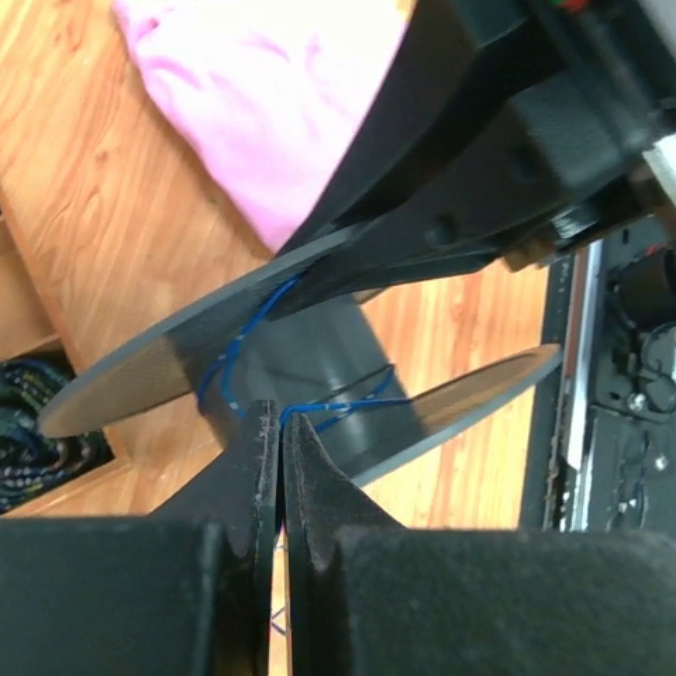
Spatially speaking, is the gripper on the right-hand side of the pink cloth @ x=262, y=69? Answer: yep
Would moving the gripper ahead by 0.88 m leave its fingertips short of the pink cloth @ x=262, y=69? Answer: nope
